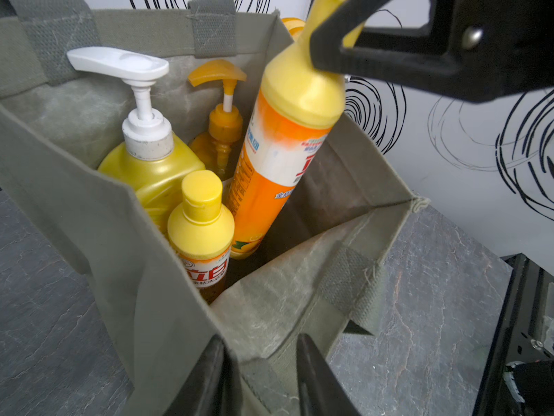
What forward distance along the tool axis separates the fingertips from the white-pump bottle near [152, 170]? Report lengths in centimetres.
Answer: ~11.6 centimetres
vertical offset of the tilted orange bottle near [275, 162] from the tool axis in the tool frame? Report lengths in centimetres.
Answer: up 4.3 centimetres
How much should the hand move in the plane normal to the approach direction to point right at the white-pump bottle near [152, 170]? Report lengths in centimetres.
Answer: left 8.5 centimetres; up 3.1 centimetres
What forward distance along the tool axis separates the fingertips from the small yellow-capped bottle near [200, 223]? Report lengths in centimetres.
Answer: ~8.6 centimetres
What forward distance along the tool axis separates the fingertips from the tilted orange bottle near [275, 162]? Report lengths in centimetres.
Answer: ~9.3 centimetres
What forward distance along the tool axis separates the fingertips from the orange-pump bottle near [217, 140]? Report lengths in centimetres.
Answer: ~19.0 centimetres
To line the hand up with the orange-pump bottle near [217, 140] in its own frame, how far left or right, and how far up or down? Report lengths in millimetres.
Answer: left 45 millimetres; up 38 millimetres
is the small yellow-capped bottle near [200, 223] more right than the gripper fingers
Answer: no
